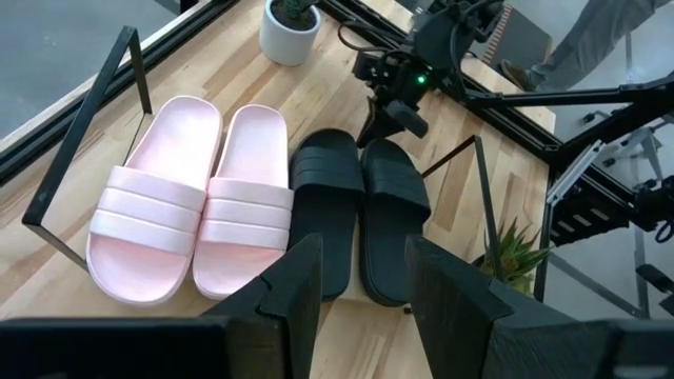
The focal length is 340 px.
If I put my fingers on the right side of the black slide at (396, 208), from the camera's view, are they between the black slide at (396, 208) and the pink slide at (143, 226)?
[A] yes [B] no
B
If the image's left-right axis were reversed, which side of the black slide at (396, 208) would the pink slide at (143, 226) be on: right or left?
[A] left [B] right
B
